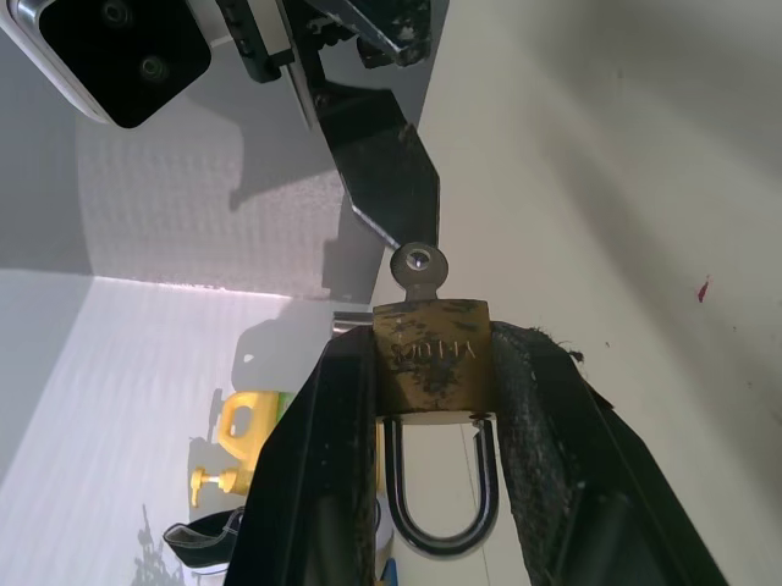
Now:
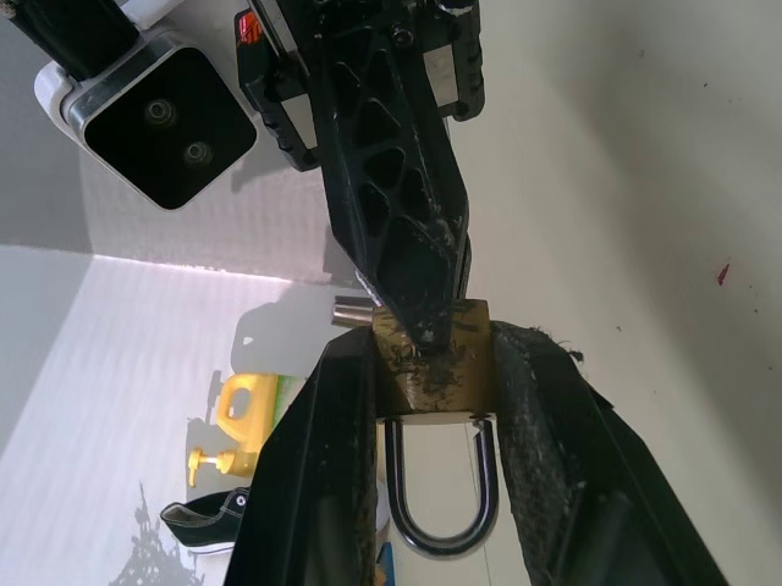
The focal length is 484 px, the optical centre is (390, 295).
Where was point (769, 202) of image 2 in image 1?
[744, 221]
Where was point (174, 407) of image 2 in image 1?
[175, 426]
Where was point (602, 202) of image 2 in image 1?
[589, 219]
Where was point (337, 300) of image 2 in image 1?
[336, 316]
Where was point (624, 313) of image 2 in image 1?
[613, 329]
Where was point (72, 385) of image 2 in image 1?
[74, 407]
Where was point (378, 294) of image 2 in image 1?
moved
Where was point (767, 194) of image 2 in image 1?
[743, 214]
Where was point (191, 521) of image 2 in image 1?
[194, 542]
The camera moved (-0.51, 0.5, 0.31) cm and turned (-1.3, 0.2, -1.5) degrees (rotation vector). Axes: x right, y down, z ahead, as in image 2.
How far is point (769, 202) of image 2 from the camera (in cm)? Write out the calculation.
Same point in image 1: (744, 221)
Lens distortion: small
With the camera's turn undone = (744, 221) rotated by (1.3, -0.2, 1.5) degrees = (745, 219)
Parallax in x = 745 - 769 = -24 px
Pixels from centre = 745 - 390 = 355 px
Depth = (focal length * move right - pixels from centre * move ahead) / parallax = (484 * (-0.51) - 355 * 0.31) / (-24) = (-246.84 - 110.05) / (-24) = -356.89 / (-24) = 14.9 cm
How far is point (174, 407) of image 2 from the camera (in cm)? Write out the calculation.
Same point in image 1: (175, 426)
Lens distortion: small
With the camera's turn undone = (175, 426) rotated by (1.3, -0.2, 1.5) degrees = (171, 409)
Parallax in x = 171 - 174 = -3 px, too small to triangulate
Depth ~ 63.1 cm
